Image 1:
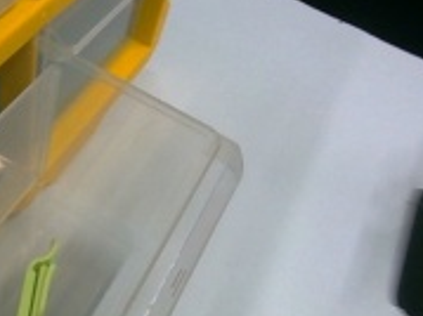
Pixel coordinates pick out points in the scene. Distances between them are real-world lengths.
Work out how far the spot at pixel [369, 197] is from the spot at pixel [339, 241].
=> ~47 mm
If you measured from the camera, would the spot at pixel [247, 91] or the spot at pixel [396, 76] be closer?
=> the spot at pixel [247, 91]
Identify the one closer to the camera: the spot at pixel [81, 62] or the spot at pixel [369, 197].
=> the spot at pixel [81, 62]
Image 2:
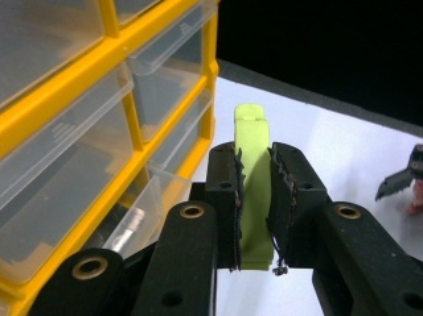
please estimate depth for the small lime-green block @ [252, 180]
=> ~96 mm
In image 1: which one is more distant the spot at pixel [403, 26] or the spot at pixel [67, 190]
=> the spot at pixel [403, 26]
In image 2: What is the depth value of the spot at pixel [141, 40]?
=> ~175 mm
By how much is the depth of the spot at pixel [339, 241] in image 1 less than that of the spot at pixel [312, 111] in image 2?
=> 151 mm
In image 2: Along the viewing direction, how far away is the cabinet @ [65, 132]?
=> ~141 mm
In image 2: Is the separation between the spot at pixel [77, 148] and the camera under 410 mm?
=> yes
